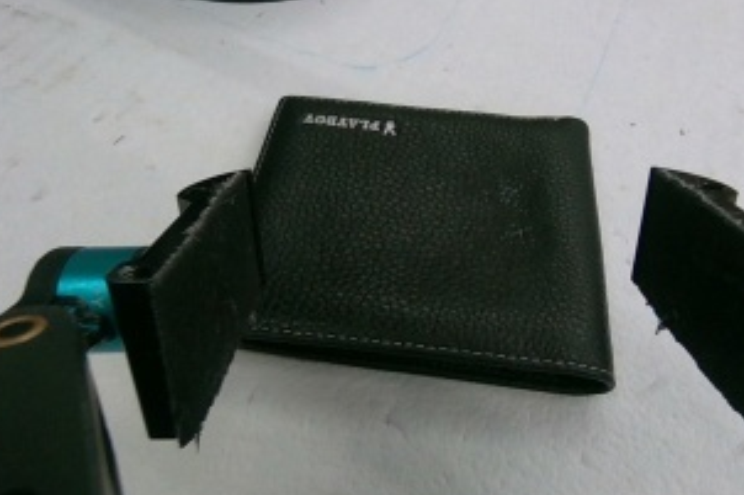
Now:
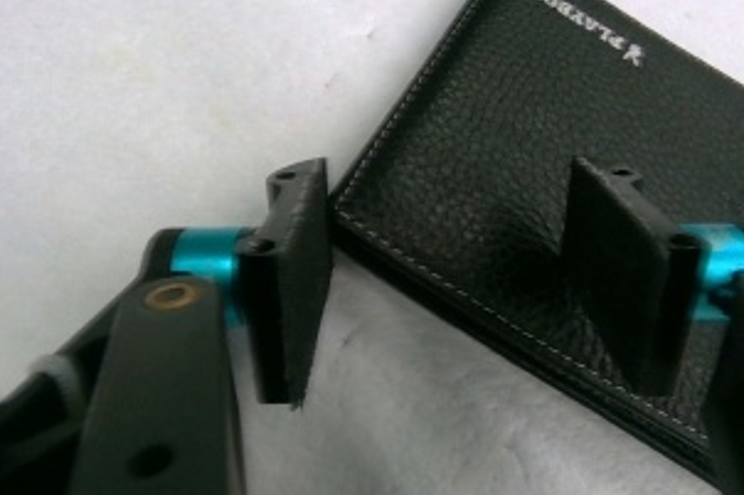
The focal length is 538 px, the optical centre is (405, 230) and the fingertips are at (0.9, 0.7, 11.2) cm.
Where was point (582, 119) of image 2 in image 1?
[366, 188]
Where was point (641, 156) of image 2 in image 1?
[414, 192]
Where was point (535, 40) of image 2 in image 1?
[316, 151]
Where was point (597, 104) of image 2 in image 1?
[373, 173]
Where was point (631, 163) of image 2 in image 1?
[408, 200]
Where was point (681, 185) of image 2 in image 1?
[450, 199]
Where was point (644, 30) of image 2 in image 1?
[393, 108]
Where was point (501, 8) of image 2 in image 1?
[286, 142]
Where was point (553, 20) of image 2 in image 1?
[325, 132]
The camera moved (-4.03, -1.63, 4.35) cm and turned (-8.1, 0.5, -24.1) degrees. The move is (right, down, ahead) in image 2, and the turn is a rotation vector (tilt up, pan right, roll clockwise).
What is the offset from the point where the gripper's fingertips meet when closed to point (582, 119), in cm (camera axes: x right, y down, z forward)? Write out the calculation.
In image 1: (366, 188)
Lens distortion: small
Corrected for the turn = (366, 188) rotated by (8.1, -0.5, 24.1) degrees = (398, 99)
Disparity in x = 398 - 582 = -184 px
Pixels from centre = 398 - 405 = -7 px
Depth = (focal length * move right - pixels from centre * move ahead) / disparity = (538 * (-4.03) - (-7) * 4.35) / (-184) = (-2168.14 - (-30.45)) / (-184) = -2137.69 / (-184) = 11.6 cm
Right of the camera = (x - centre x) * depth / focal length = (582 - 405) * 11.6 / 538 = 3.8 cm
Down from the camera = (y - centre y) * depth / focal length = (119 - 230) * 11.6 / 538 = -2.4 cm
From the fingertips = (right, down, depth) - fingertips = (3.8, -2.4, 11.6) - (0.9, 0.7, 11.2) = (2.9, -3.1, 0.4) cm
Would the fingertips close on that exact spot? no
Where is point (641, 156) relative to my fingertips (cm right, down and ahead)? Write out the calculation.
In image 1: (414, 192)
Lens distortion: small
Corrected for the turn = (414, 192) rotated by (8.1, -0.5, 24.1) degrees = (441, 123)
Disparity in x = 441 - 641 = -200 px
Pixels from centre = 441 - 405 = 36 px
Depth = (focal length * move right - pixels from centre * move ahead) / disparity = (538 * (-4.03) - 36 * 4.35) / (-200) = (-2168.14 - 156.6) / (-200) = -2324.74 / (-200) = 11.6 cm
Right of the camera = (x - centre x) * depth / focal length = (641 - 405) * 11.6 / 538 = 5.1 cm
Down from the camera = (y - centre y) * depth / focal length = (156 - 230) * 11.6 / 538 = -1.6 cm
From the fingertips = (right, down, depth) - fingertips = (5.1, -1.6, 11.6) - (0.9, 0.7, 11.2) = (4.2, -2.3, 0.4) cm
Would the fingertips close on that exact spot? no
